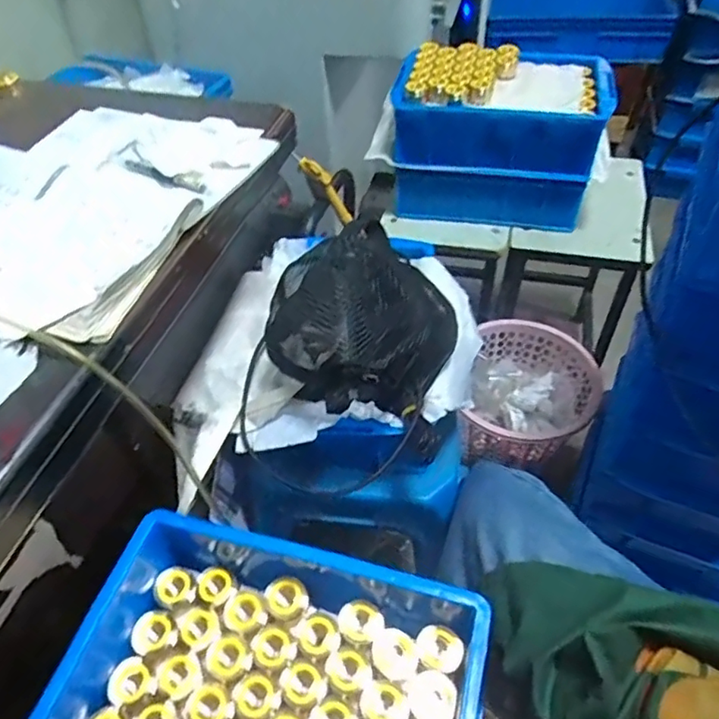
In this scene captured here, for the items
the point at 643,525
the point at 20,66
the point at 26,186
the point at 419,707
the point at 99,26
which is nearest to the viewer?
the point at 419,707

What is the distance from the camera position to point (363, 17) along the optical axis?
1097 millimetres

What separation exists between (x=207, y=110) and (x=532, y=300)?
1108 millimetres

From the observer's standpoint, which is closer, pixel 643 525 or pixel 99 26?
pixel 643 525

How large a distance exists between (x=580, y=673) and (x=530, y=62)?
3.116ft

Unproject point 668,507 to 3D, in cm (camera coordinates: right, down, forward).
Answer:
(40.2, 19.3, 74.0)

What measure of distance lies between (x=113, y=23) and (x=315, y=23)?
1.684 feet

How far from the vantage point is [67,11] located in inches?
48.59

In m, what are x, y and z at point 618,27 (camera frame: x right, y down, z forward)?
(0.753, -0.964, 1.671)

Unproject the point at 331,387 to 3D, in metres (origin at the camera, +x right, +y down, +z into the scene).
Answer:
(-0.033, 0.033, 0.662)

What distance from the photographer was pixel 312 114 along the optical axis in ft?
4.389

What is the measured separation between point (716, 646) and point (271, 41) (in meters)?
1.216

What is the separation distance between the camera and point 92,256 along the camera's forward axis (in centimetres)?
51.3

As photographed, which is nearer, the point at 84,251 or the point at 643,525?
the point at 84,251

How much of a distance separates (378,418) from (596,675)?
0.313m

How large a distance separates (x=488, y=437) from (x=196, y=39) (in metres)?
0.982

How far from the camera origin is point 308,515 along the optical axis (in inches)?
29.73

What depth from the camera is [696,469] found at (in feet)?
2.182

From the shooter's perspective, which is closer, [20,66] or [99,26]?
[99,26]

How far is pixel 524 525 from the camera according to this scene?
59.8 centimetres

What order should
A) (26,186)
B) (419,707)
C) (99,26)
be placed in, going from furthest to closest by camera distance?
1. (99,26)
2. (26,186)
3. (419,707)

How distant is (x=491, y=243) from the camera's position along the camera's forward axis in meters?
1.023

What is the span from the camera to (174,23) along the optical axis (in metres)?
1.147
